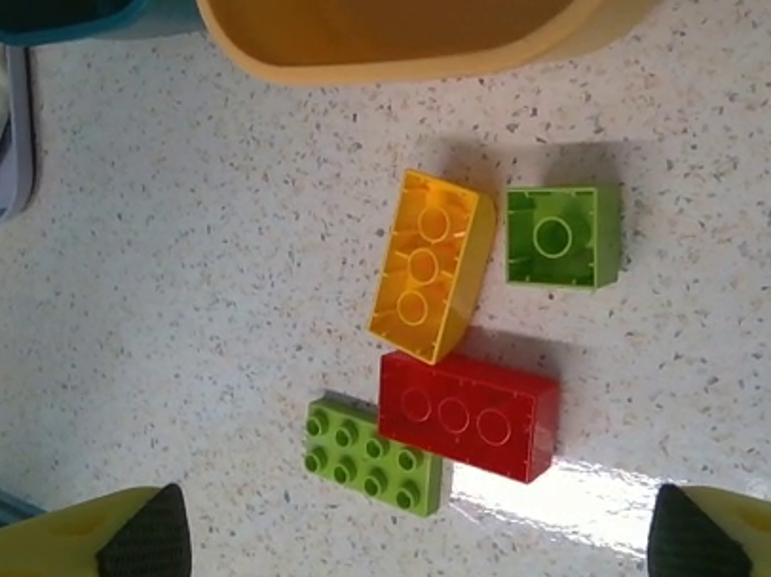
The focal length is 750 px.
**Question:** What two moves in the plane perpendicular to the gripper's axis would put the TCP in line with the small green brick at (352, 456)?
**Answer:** 0.025 m left / 0.142 m down.

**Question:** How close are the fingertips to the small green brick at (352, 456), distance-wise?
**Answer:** 0.222 m.

